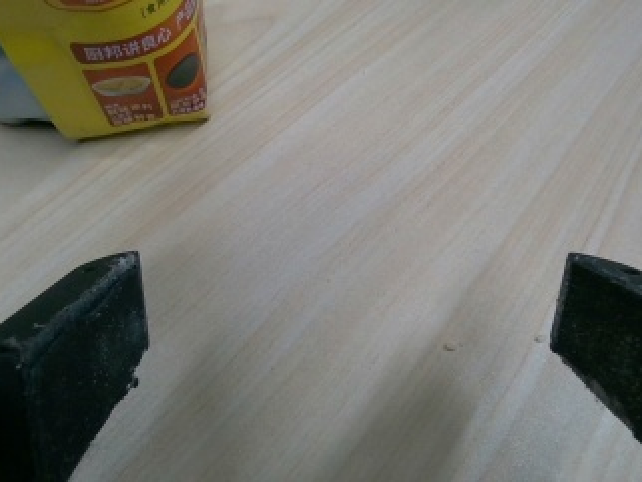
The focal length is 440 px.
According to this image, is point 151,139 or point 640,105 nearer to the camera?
point 151,139

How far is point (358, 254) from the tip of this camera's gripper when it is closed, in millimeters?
21

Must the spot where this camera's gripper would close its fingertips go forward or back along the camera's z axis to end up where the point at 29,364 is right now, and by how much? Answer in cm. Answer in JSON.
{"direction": "back", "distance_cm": 5.9}

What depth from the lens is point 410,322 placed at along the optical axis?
0.124 meters

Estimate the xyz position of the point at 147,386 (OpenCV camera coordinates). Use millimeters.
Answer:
(-44, 37, 109)

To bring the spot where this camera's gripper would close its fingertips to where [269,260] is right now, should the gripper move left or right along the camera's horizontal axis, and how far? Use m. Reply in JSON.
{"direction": "left", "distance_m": 0.022}

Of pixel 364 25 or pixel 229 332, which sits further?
pixel 364 25

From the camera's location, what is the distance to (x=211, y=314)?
0.120m

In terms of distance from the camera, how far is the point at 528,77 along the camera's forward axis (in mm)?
182

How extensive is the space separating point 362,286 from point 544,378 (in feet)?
0.183

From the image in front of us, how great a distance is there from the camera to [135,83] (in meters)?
0.119

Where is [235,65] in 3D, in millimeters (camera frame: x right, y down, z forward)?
(-34, -69, 171)

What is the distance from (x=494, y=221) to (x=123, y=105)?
4.77 inches

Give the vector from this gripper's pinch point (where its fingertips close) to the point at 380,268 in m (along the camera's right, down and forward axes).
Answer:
(0.011, 0.001, 0.018)

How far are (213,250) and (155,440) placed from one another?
0.053 meters

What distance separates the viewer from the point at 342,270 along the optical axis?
0.429 feet

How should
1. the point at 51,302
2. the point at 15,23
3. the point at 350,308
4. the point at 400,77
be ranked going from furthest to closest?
the point at 400,77 > the point at 350,308 > the point at 15,23 > the point at 51,302

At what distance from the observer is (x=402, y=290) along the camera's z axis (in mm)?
129

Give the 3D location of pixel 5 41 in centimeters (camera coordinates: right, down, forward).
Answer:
(-7.2, -4.5, 9.6)

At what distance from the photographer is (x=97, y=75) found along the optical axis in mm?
112

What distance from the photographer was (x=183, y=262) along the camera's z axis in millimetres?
127

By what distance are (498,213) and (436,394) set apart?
0.065 meters

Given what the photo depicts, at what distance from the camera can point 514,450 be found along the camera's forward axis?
0.110m

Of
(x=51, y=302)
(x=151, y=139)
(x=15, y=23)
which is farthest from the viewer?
(x=151, y=139)

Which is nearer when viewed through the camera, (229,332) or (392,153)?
(229,332)

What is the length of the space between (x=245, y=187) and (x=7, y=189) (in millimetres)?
74

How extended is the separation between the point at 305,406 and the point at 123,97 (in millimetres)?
99
